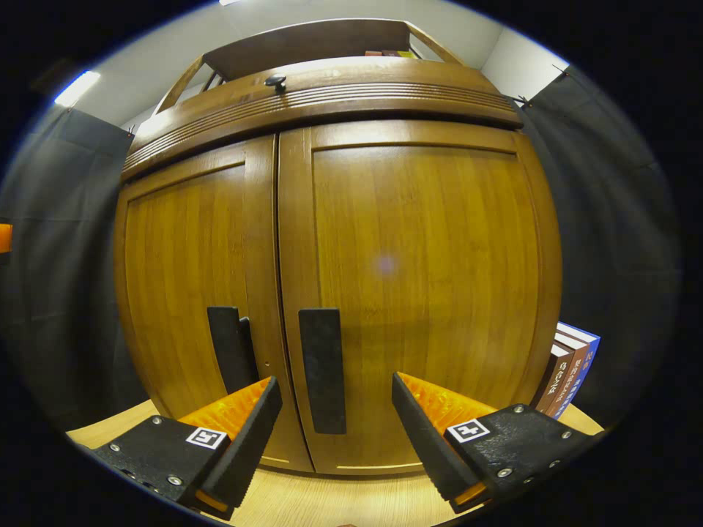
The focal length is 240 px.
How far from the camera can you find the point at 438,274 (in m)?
0.188

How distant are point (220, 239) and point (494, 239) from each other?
0.835 feet

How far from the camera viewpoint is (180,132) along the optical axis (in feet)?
0.646

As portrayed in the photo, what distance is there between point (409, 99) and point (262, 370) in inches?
13.61

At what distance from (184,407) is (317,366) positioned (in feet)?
0.849

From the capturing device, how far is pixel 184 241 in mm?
200

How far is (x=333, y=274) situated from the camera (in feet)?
0.635

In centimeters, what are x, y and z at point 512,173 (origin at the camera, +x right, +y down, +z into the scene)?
(16.5, -10.2, 17.9)

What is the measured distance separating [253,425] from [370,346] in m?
0.132

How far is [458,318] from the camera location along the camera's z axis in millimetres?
187

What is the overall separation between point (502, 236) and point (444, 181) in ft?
0.250

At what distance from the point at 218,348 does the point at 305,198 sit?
0.536 ft

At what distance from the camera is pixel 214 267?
0.199 metres

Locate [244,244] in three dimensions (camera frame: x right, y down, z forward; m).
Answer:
(-0.097, -0.021, 0.198)

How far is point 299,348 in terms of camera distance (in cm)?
19.7

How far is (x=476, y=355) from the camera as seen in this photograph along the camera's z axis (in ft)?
0.612

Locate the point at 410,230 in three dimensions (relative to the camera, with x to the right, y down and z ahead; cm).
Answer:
(4.9, -3.1, 18.9)

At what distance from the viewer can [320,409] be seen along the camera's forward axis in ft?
0.537
